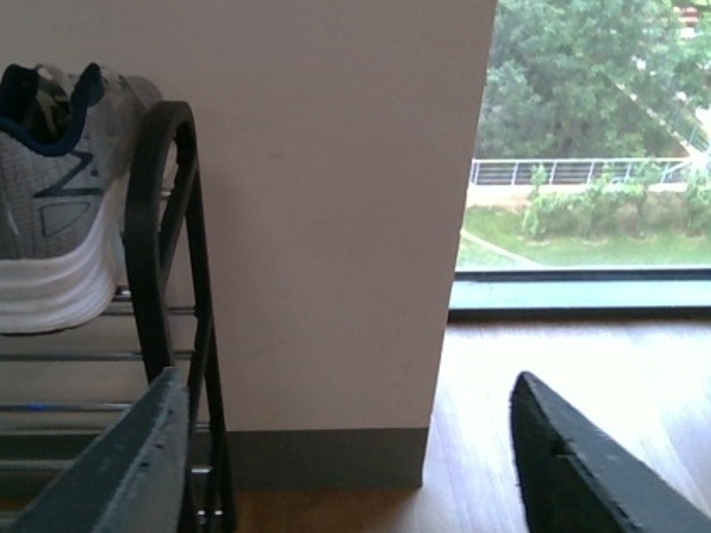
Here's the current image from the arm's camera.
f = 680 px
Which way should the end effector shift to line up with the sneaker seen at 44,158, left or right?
Left
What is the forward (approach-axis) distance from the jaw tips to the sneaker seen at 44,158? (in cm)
22.4 centimeters
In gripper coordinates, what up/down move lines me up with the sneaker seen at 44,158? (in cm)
Down: 5.9 centimeters
